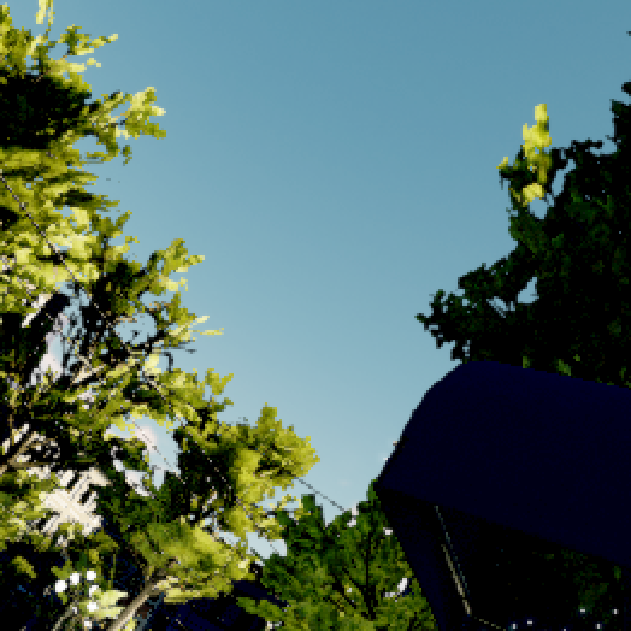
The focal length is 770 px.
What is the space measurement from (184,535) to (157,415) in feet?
11.0

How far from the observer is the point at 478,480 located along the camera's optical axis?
10.7 feet

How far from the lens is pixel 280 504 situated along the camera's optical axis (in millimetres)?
20731

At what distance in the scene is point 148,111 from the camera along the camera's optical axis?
42.9 ft

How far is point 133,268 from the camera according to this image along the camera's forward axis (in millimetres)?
16641

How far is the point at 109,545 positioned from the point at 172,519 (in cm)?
2075

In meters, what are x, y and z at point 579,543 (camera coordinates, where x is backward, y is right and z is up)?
(-2.92, 1.00, -0.89)

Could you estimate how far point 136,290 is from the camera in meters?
16.8

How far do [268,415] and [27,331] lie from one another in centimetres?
659

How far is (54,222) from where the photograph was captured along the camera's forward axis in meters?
14.5

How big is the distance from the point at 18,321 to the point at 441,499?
1444 centimetres

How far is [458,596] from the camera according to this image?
4.57 metres

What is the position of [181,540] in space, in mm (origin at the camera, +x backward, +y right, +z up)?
(-18464, -3374, -5726)

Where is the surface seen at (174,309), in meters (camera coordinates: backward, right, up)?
(-19.39, -3.56, -0.01)

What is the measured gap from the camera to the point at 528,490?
3.15 meters

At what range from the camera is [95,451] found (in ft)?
57.1
